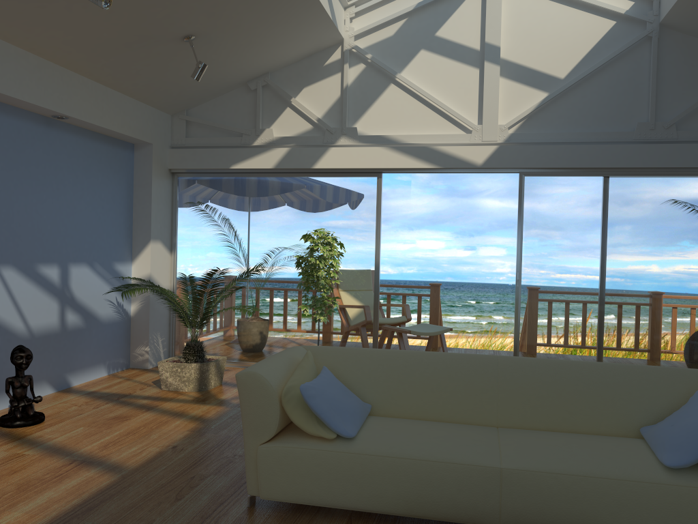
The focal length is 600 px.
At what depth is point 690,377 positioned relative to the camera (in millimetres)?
3070

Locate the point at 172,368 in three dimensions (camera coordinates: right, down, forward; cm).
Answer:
(-148, 89, 504)

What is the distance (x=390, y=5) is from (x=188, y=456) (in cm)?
444

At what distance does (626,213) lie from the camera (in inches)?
210

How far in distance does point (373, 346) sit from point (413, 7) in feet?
10.6

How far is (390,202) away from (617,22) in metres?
7.11

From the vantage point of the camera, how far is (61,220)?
4.93 meters

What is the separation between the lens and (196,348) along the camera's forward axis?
5163 mm

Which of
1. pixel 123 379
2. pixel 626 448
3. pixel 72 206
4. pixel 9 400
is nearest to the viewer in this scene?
pixel 626 448

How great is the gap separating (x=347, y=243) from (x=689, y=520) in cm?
398

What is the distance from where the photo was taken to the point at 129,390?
5042 millimetres

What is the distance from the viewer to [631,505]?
2.41m

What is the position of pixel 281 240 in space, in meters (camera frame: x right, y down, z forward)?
(-0.68, -0.22, 6.06)

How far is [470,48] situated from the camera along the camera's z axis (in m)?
5.62

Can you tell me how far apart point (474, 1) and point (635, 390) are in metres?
4.00

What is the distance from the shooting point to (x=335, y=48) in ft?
19.3

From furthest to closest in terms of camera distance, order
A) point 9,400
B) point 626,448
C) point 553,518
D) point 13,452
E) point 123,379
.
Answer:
point 123,379, point 9,400, point 13,452, point 626,448, point 553,518

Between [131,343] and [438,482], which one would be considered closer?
[438,482]

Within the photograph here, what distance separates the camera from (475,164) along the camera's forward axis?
5.53 meters

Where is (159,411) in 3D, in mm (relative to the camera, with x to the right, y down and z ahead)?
(-1385, 1096, 4427)

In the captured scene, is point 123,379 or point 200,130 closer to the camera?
point 123,379

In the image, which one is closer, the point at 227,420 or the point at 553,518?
the point at 553,518

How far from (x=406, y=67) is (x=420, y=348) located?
3.52m
